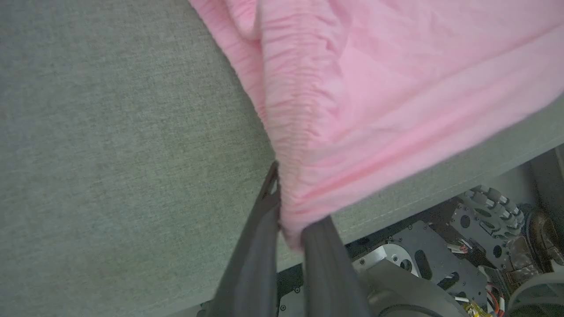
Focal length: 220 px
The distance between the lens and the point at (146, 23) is 119 millimeters.
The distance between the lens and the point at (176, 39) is 124 millimeters.
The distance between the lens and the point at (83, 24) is 112 millimeters.
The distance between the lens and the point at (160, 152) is 126 millimeters.
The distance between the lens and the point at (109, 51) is 116 millimeters.
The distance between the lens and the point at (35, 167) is 111 millimeters.
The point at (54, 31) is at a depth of 109 millimeters.
